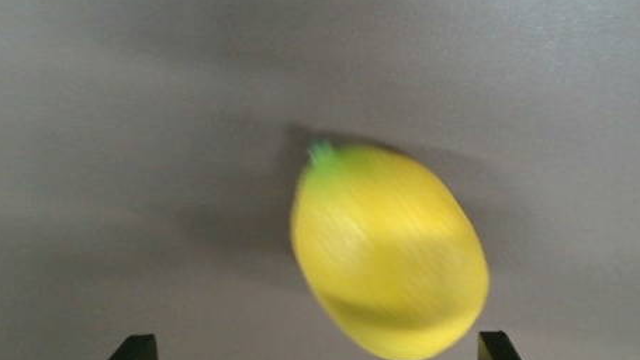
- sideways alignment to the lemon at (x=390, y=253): 2.0 centimeters to the right
